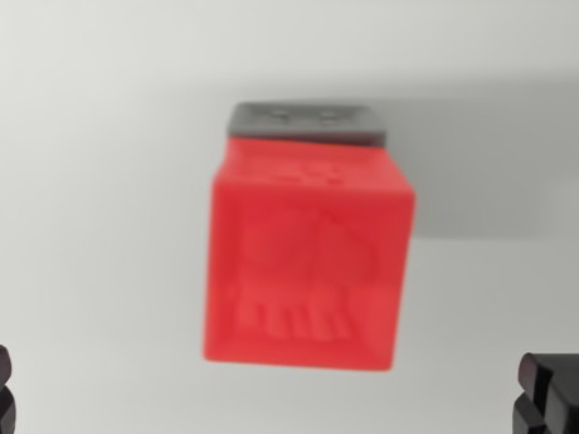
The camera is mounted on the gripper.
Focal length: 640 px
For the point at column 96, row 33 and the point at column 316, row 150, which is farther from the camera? The point at column 96, row 33 is farther.
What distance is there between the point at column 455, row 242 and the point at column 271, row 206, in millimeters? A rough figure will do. It comes to 138 millimeters.
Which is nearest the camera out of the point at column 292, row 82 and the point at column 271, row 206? The point at column 271, row 206 is closer.
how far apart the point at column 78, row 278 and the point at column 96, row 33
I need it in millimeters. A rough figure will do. 107 millimeters
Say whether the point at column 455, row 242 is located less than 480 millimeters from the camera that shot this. yes
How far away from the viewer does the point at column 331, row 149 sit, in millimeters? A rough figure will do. I'd say 208 millimeters.
